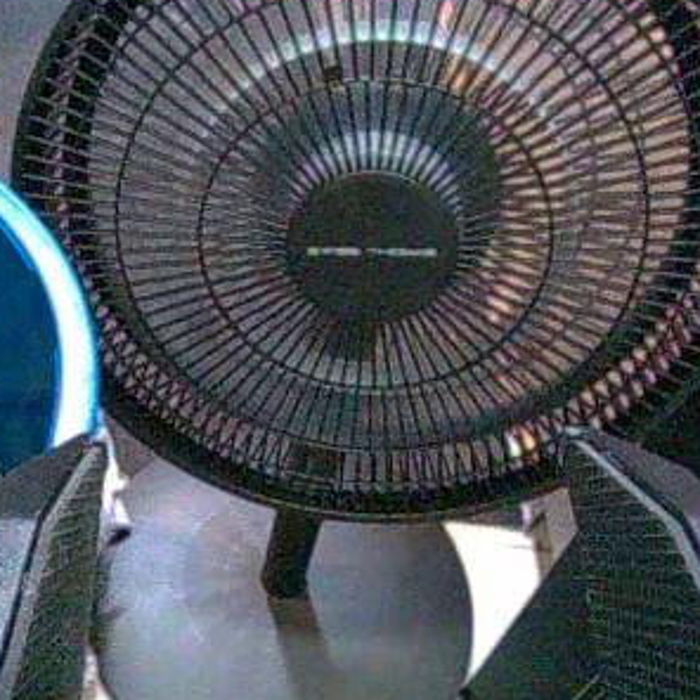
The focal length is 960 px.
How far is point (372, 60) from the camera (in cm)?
40.7
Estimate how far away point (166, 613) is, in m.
0.787
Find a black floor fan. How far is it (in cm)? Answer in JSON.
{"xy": [396, 152], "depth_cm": 42.5}
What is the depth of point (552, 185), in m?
0.427
